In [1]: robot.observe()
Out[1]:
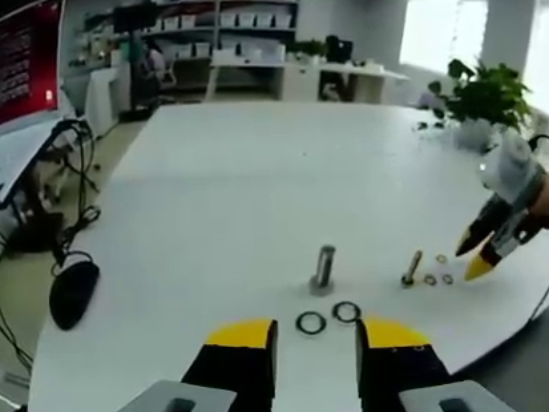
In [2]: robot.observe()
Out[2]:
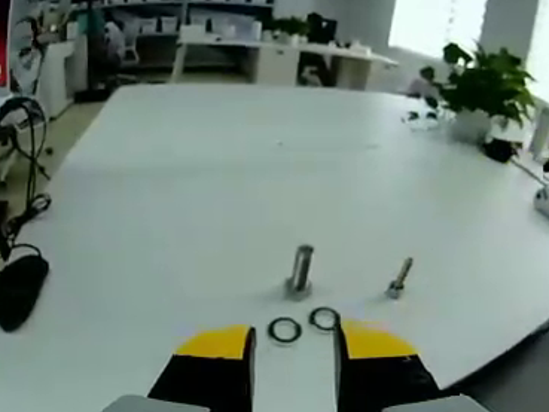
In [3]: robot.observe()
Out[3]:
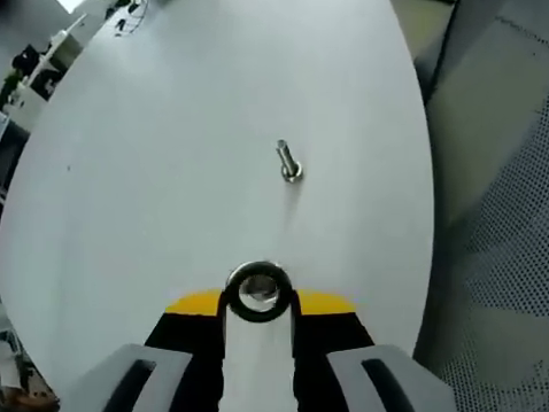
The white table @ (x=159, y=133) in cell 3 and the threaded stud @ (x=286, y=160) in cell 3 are 21.9 centimetres apart.
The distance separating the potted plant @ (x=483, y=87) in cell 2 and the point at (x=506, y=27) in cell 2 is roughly 235.6 centimetres.
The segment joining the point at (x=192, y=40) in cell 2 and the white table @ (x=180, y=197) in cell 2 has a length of 266.8 centimetres.
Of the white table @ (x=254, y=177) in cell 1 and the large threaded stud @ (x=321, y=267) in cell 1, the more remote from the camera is the white table.
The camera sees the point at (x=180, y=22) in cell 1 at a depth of 429.8 centimetres.
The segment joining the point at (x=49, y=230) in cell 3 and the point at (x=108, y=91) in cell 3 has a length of 33.9 centimetres.
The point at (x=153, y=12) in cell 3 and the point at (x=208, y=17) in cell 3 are 36.4 centimetres apart.
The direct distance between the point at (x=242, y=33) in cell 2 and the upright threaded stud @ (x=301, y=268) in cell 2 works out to 337.2 centimetres.
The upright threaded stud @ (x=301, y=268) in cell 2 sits 33.6 centimetres from the camera.
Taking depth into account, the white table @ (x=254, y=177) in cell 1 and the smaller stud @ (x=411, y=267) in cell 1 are 37.3 centimetres apart.
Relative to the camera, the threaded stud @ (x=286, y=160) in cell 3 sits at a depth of 20.6 centimetres.
